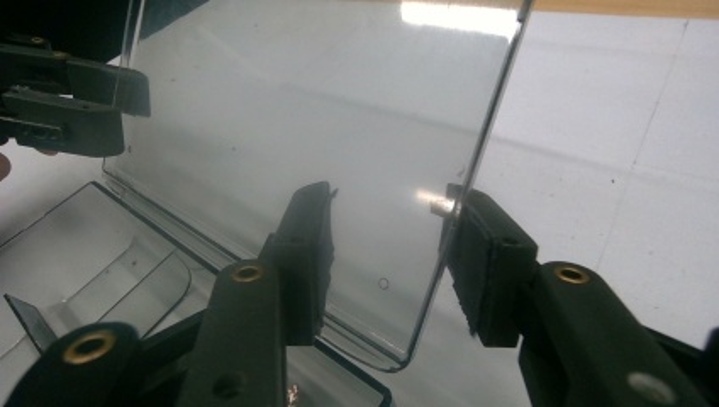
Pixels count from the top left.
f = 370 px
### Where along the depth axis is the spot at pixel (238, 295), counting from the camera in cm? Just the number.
6.4

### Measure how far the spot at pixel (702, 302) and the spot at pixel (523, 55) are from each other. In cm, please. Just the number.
19.0

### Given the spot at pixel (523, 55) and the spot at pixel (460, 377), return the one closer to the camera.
spot at pixel (460, 377)

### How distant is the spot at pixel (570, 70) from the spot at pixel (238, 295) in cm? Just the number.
25.5

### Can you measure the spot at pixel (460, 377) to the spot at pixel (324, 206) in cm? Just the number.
8.5

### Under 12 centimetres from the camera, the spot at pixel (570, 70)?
No.

